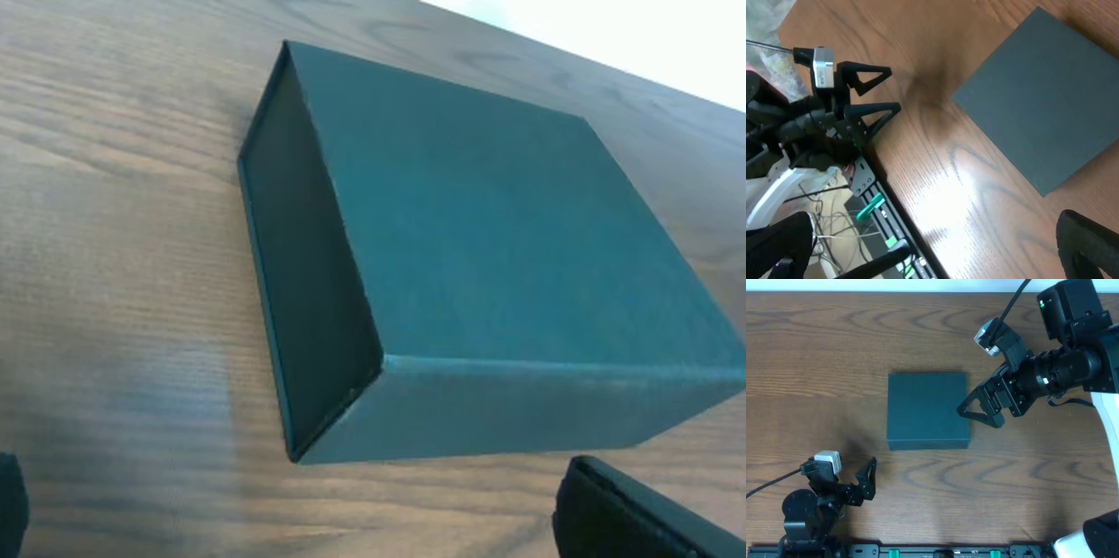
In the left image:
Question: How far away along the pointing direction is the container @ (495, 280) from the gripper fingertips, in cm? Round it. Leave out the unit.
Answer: 13

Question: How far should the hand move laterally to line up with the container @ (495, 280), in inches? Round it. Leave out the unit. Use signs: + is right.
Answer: 3

